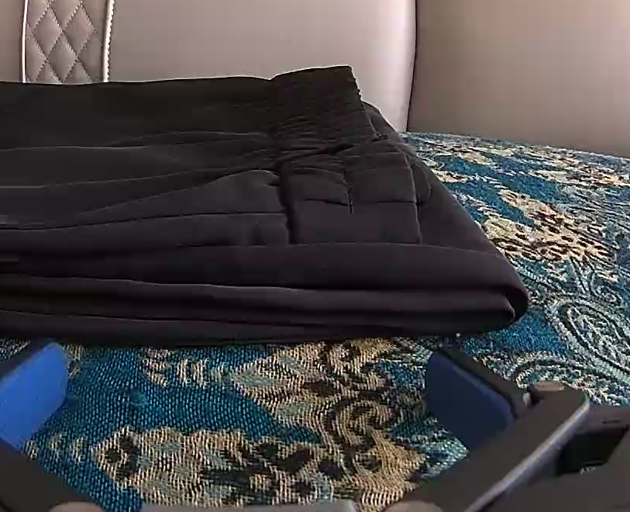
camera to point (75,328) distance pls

About 15.7cm.

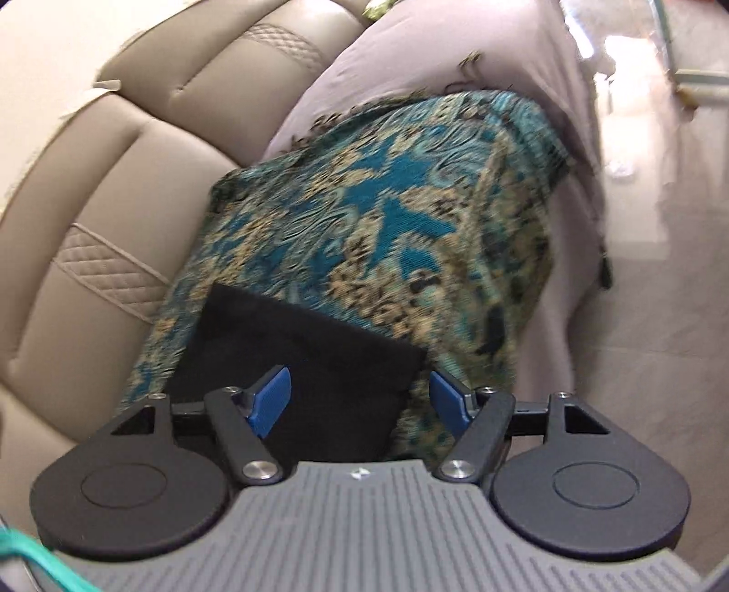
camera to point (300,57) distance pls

About 69.6cm.

